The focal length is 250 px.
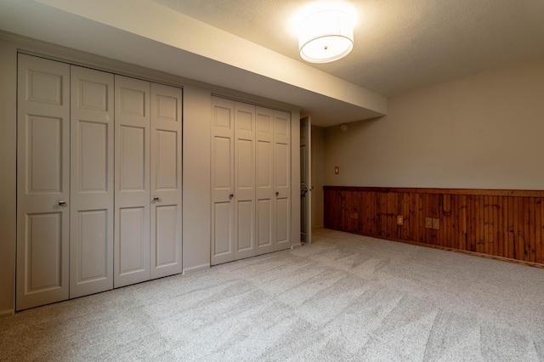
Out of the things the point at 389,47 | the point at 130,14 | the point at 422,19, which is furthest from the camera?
the point at 389,47

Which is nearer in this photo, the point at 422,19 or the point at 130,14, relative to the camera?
the point at 130,14

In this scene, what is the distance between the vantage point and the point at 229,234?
3070mm

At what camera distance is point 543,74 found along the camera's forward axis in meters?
2.85

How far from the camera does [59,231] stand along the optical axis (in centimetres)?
206

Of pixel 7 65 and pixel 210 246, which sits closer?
pixel 7 65

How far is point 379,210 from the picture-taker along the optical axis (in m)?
4.32

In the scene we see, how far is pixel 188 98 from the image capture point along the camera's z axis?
2715 mm

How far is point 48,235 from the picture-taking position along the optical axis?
6.63 ft

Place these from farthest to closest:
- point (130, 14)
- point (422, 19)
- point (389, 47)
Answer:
point (389, 47) > point (422, 19) > point (130, 14)

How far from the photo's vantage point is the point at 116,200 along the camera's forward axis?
7.61ft

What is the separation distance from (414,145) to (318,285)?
2.88 m

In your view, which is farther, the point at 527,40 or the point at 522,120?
the point at 522,120

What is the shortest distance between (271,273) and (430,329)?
1.48m

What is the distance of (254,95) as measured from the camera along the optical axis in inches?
126

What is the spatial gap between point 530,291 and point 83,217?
3.99m

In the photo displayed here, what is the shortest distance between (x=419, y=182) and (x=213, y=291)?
134 inches

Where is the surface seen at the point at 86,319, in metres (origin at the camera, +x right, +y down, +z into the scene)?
(-1.34, 1.00, 1.79)

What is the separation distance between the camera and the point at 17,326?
171 centimetres

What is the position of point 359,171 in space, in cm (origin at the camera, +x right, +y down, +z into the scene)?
(165, -18, 466)

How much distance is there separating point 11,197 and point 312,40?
264cm

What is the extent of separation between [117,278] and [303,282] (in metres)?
1.74

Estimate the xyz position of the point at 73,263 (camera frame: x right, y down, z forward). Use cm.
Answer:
(-169, 70, 212)
